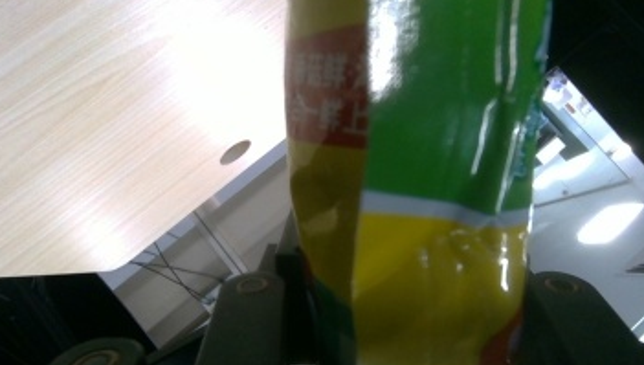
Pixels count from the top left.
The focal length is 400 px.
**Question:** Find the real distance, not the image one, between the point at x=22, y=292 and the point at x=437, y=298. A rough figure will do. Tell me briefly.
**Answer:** The point at x=437, y=298 lies at a distance from the point at x=22, y=292 of about 1.82 m.

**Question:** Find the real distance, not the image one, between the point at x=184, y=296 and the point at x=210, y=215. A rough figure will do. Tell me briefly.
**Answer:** The point at x=210, y=215 lies at a distance from the point at x=184, y=296 of about 0.55 m.

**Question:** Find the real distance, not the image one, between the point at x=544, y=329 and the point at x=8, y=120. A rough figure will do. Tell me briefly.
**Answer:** The point at x=8, y=120 lies at a distance from the point at x=544, y=329 of about 0.36 m.

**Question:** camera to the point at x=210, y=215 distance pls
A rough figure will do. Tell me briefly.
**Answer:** From where the picture was taken, the point at x=210, y=215 is about 2.49 m away.

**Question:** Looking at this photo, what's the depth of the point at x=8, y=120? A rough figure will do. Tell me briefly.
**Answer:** From where the picture was taken, the point at x=8, y=120 is about 0.30 m away.

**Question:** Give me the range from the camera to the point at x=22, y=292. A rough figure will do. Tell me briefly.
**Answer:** From where the picture was taken, the point at x=22, y=292 is about 1.47 m away.

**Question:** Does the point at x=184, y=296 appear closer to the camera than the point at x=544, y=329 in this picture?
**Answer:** no

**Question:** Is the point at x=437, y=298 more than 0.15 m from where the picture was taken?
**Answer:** no

